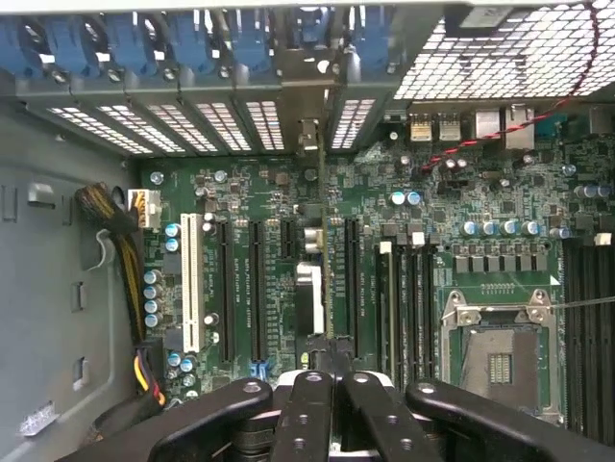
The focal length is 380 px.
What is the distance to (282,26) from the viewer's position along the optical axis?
13.1 cm

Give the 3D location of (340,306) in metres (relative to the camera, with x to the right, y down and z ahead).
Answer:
(0.022, 0.045, 0.244)

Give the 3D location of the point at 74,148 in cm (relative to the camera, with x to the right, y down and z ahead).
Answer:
(-11.5, -4.3, 18.6)

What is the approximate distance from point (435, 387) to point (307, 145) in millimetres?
116

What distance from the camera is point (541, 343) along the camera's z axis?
0.803 feet

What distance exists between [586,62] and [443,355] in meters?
0.177

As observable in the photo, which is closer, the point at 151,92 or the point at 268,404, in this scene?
the point at 268,404

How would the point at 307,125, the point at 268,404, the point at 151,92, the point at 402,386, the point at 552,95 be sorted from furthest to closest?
the point at 402,386 → the point at 552,95 → the point at 307,125 → the point at 151,92 → the point at 268,404

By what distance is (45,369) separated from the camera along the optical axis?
16.3cm

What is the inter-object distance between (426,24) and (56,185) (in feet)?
0.558

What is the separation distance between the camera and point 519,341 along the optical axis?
244 mm

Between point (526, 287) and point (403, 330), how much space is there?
0.283ft

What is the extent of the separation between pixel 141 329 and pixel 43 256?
9.1 centimetres

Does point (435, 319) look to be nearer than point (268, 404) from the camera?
No

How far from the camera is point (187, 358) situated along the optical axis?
24.1 centimetres

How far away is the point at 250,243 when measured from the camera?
241 millimetres

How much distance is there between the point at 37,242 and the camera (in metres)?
0.161

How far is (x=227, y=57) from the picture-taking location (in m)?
0.136

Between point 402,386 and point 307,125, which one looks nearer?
point 307,125

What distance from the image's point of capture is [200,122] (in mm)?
178

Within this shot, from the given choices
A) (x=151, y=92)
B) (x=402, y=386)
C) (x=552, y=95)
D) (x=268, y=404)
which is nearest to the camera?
(x=268, y=404)

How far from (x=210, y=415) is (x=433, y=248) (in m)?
0.178

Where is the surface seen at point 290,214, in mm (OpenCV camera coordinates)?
(-10, -14, 246)
